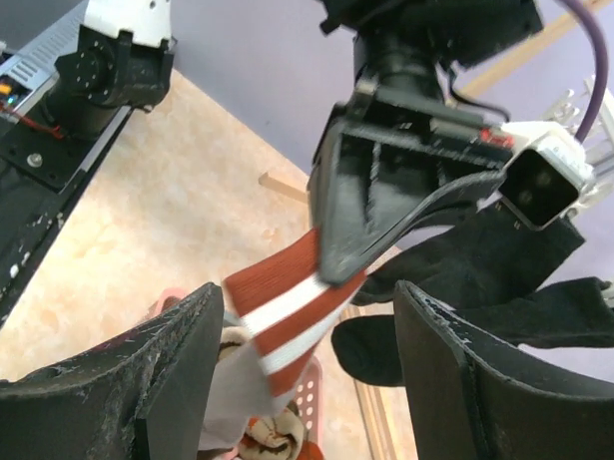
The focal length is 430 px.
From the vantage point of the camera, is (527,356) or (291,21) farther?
(291,21)

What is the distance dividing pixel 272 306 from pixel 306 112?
0.69 metres

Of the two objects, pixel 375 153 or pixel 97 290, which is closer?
pixel 375 153

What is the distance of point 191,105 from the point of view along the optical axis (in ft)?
2.27

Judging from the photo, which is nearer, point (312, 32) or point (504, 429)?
point (504, 429)

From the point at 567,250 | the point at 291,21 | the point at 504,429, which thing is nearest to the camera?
the point at 504,429

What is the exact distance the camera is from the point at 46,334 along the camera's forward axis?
0.39 m

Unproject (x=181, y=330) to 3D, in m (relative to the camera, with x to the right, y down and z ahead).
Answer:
(-0.030, 0.024, 0.103)

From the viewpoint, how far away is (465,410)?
7.9 centimetres

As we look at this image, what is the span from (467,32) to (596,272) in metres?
0.67

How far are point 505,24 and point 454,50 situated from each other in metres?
0.03

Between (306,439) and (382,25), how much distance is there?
37.9 cm

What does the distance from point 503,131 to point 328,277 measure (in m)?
0.13

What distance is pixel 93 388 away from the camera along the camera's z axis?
0.07 metres

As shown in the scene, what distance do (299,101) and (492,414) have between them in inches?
31.19

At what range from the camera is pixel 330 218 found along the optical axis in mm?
204

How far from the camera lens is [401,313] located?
0.14 metres

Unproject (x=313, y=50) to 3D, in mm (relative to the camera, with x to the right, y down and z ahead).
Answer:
(13, -307, 739)

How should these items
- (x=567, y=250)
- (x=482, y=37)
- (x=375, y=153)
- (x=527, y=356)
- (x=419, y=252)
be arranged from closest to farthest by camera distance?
(x=527, y=356)
(x=375, y=153)
(x=482, y=37)
(x=567, y=250)
(x=419, y=252)

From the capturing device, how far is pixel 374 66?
264mm

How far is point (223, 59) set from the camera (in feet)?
2.51

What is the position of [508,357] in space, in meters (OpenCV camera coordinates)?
(0.040, 0.026, 0.085)

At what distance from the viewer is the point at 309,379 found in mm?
491
